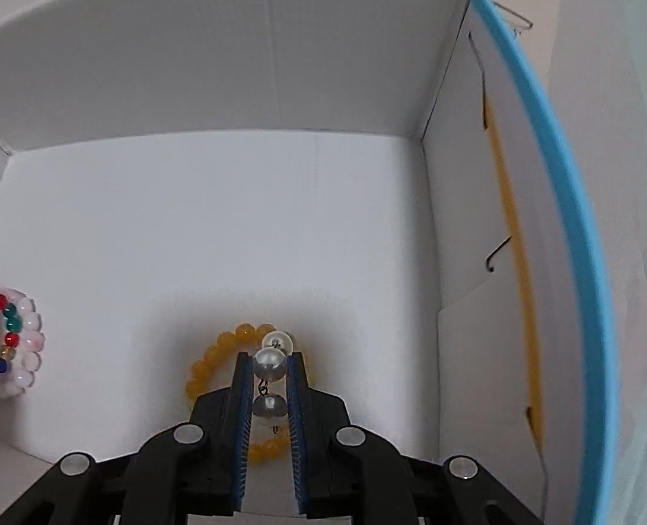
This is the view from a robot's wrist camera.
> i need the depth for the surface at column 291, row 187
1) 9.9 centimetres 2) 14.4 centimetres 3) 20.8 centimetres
3
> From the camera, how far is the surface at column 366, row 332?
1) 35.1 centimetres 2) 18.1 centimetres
2
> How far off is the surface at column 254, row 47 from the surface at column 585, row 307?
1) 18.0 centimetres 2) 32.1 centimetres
1
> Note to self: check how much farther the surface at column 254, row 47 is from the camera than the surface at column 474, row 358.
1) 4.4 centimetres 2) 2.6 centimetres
2
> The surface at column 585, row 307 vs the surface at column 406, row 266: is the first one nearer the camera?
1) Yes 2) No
1
